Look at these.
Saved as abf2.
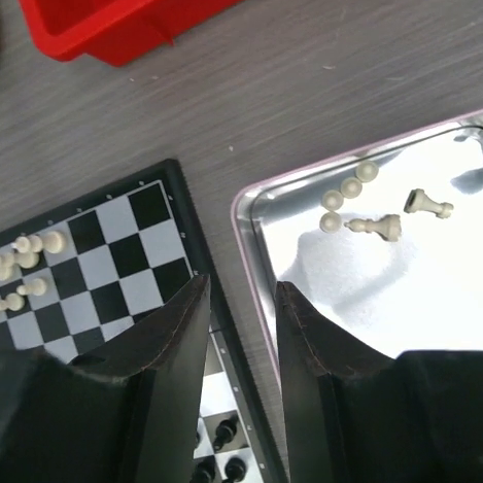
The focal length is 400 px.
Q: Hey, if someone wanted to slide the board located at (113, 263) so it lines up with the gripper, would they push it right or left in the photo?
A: right
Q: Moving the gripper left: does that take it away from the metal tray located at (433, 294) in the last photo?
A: yes
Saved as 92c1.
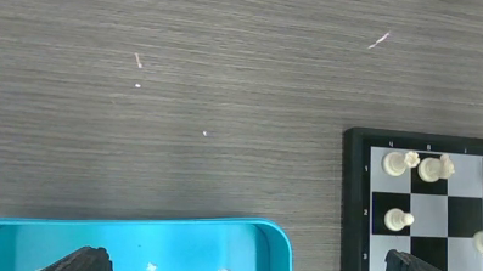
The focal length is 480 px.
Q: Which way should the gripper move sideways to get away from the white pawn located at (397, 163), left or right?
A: left
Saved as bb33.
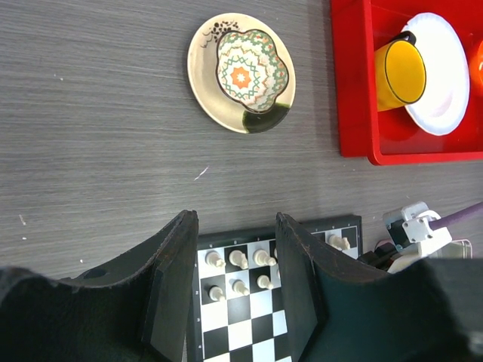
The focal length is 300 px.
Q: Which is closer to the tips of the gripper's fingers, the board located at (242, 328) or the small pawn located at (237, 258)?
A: the small pawn
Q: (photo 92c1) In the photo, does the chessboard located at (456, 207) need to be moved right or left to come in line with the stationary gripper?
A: left
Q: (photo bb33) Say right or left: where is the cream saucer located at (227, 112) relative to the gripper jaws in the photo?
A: left
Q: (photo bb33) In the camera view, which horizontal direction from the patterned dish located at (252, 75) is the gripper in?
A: left
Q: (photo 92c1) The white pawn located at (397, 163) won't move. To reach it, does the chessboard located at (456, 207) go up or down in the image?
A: up
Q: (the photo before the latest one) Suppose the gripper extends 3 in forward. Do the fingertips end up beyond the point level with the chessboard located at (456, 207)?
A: no
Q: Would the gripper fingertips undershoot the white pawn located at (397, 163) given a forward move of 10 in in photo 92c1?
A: no
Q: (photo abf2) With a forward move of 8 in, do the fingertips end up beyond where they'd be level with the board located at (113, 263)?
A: yes
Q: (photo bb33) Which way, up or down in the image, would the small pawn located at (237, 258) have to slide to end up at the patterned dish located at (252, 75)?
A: up
